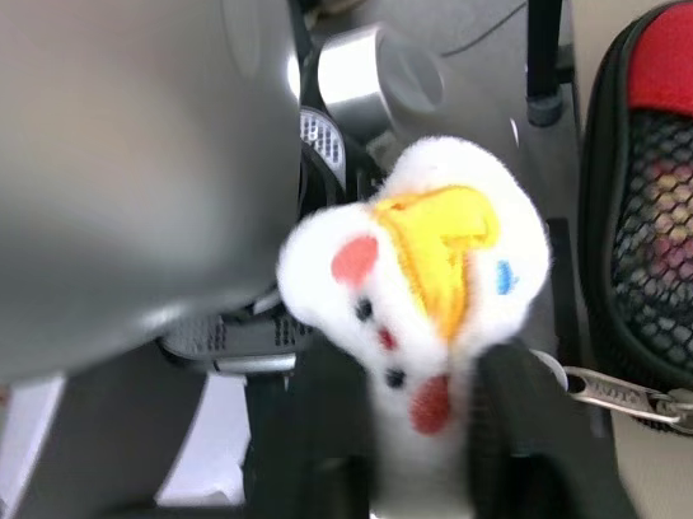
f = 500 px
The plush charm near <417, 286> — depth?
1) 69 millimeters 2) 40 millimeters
1
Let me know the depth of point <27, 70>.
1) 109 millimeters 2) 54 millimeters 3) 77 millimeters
3
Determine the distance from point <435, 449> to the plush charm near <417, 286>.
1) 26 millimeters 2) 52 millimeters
1
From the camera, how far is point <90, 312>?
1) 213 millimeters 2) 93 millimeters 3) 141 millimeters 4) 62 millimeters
2
